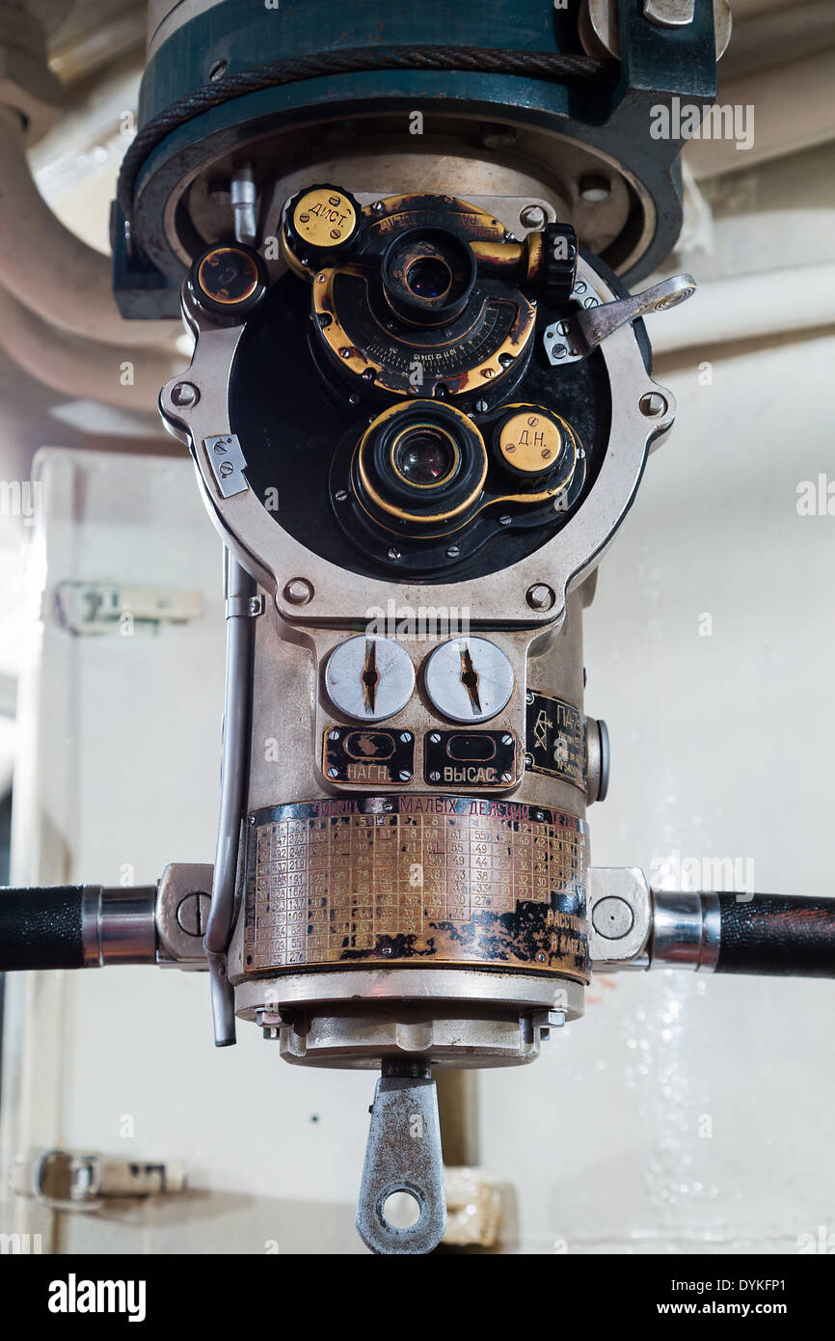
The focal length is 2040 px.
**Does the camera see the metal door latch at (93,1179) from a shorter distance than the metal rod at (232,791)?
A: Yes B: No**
B

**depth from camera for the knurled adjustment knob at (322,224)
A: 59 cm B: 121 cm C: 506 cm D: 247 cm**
B

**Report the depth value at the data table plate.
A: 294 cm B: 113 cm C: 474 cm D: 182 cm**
B

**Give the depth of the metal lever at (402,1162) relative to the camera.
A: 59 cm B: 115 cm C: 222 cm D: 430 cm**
B

